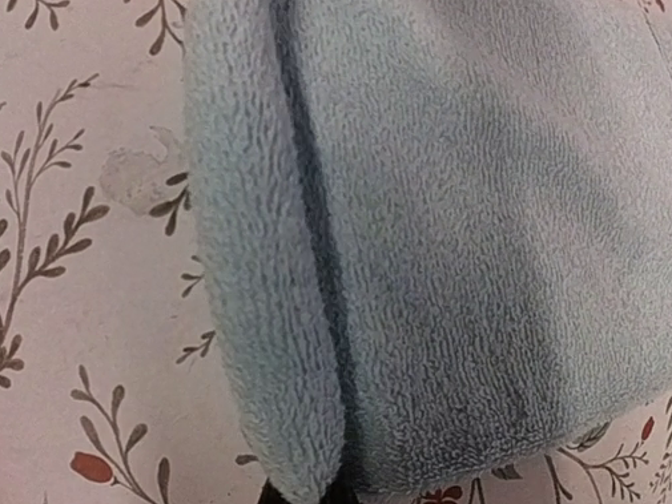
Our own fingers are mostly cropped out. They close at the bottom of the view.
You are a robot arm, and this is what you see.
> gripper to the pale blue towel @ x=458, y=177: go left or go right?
Right.
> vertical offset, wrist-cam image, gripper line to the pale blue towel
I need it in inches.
Up 2.2 inches.
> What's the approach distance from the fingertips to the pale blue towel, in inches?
2.0 inches.
